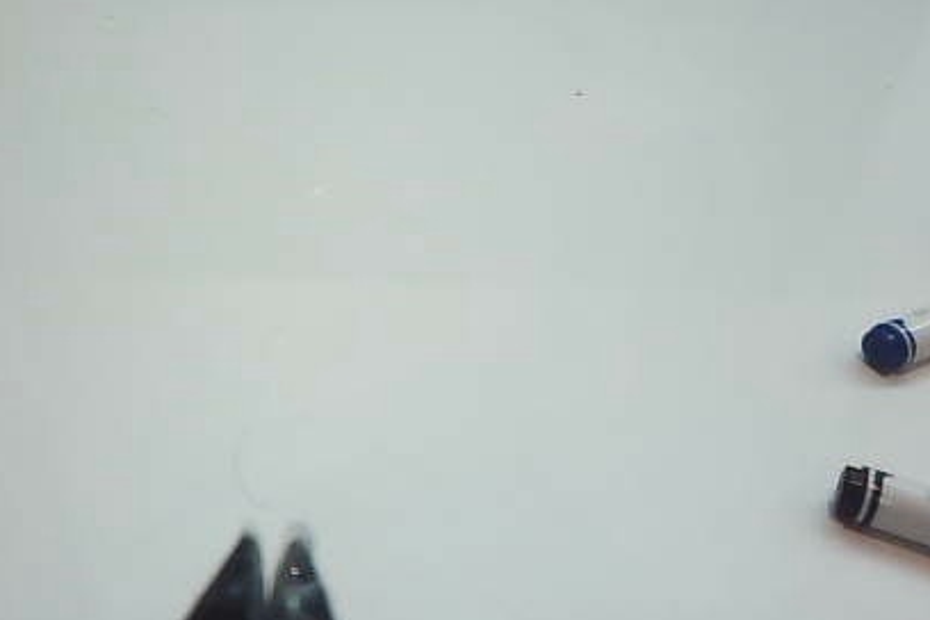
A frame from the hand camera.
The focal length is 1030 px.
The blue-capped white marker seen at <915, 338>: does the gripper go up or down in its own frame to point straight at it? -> Down.
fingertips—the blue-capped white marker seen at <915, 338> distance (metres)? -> 0.311 metres.
